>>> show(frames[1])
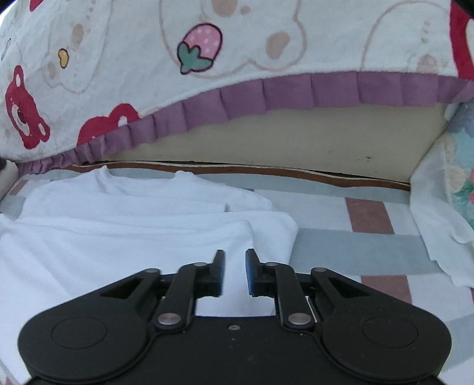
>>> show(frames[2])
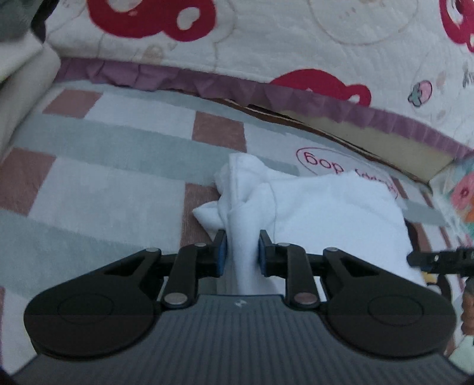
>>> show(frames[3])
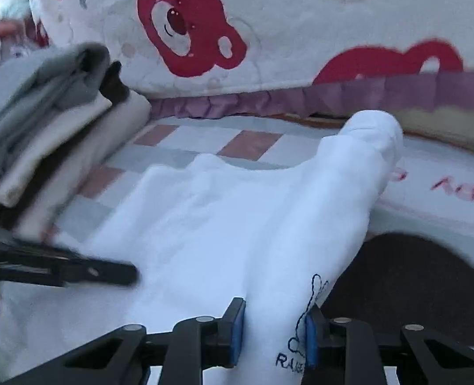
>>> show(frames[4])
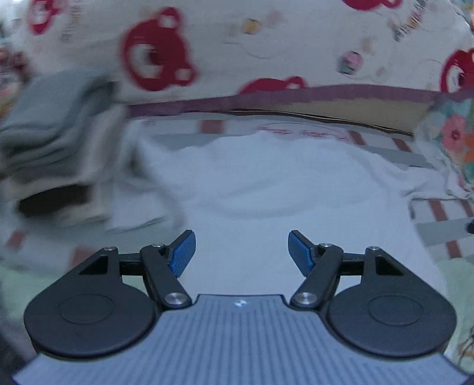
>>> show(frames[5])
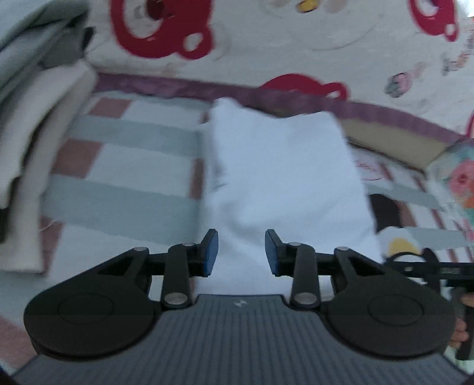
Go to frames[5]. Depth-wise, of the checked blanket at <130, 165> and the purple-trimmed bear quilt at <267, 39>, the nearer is the checked blanket.
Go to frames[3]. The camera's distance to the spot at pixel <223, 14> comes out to 43.7 centimetres.
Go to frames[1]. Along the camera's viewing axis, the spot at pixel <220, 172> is 35.3 centimetres out.
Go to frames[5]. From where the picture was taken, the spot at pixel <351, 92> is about 42.2 centimetres away.
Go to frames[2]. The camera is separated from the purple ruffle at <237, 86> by 32.0 centimetres.
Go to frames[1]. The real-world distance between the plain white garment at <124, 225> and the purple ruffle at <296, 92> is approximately 28.2 centimetres.
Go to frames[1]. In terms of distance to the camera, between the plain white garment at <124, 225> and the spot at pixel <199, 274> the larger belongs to the plain white garment at <124, 225>.
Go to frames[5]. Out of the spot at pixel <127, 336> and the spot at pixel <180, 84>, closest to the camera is the spot at pixel <127, 336>.
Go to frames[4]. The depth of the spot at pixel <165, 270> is 7.7 centimetres.
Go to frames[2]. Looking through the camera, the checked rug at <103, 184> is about 16.6 centimetres away.
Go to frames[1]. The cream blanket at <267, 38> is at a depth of 21.2 centimetres.
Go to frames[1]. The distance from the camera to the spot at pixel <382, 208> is 27.9 centimetres.
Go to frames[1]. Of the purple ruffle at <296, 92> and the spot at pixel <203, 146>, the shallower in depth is the purple ruffle at <296, 92>.
